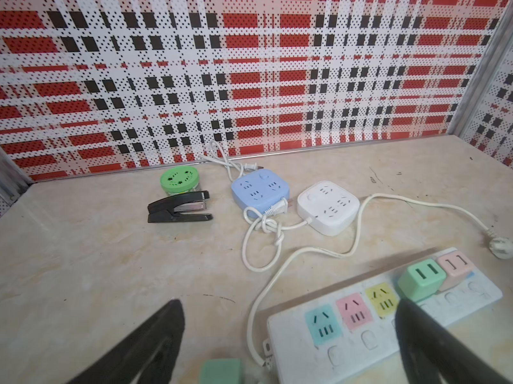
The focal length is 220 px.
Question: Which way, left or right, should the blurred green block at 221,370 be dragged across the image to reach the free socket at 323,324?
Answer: Right

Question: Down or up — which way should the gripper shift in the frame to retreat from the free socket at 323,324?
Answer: Up

